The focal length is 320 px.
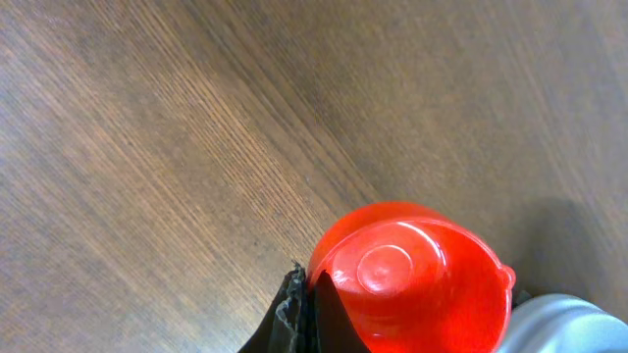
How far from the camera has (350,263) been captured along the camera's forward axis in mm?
113

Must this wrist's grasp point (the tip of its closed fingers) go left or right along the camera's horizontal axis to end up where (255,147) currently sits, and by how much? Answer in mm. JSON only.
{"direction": "left", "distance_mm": 32}

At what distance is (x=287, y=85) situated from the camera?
0.180 m

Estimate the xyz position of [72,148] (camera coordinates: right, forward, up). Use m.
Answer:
(-0.114, 0.149, 0.013)

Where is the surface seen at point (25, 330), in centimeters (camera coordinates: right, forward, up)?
(-13.4, 14.6, -7.1)

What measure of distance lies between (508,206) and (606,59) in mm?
162

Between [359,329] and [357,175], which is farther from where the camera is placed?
[357,175]

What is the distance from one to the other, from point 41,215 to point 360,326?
0.151 metres

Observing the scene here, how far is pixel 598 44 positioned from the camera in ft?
0.868

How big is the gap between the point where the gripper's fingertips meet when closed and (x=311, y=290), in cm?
1.7

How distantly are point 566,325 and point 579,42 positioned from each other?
0.219 meters

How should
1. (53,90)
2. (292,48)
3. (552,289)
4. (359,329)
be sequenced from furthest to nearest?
(552,289) → (292,48) → (53,90) → (359,329)

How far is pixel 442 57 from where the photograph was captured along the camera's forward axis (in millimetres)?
214

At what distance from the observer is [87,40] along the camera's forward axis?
0.488ft

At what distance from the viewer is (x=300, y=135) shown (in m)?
0.184

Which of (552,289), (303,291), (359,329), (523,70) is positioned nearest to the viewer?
(303,291)

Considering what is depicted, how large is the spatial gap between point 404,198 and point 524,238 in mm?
116

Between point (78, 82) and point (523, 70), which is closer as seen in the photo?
point (78, 82)

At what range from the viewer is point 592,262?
27.3 centimetres

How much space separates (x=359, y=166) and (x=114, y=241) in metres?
0.139

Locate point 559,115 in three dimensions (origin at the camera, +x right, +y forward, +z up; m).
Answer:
(0.197, 0.253, 0.050)

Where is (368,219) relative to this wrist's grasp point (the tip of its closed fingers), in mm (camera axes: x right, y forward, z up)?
(18, 6, 20)

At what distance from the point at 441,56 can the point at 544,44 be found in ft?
0.330

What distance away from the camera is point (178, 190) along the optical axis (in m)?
0.164

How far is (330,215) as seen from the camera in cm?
19.2

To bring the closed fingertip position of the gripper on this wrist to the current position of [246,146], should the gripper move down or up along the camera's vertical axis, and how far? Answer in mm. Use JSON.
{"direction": "up", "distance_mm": 50}

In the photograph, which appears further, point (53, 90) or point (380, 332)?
point (53, 90)
